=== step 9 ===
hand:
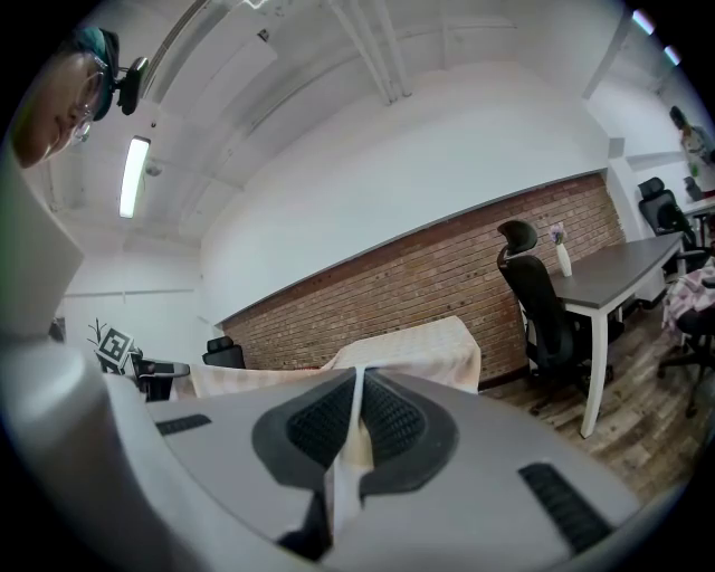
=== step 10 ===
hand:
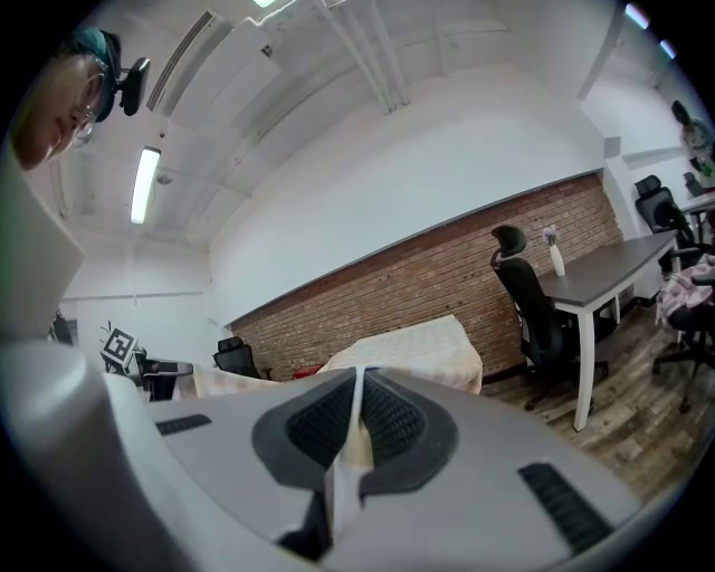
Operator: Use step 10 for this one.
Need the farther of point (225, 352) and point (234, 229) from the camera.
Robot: point (234, 229)
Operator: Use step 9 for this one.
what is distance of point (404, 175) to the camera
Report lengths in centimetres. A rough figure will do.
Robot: 117 cm
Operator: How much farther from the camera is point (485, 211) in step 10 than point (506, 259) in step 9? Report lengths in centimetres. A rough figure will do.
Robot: 40 cm
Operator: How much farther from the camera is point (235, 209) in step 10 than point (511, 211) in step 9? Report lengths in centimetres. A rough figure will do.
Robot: 128 cm
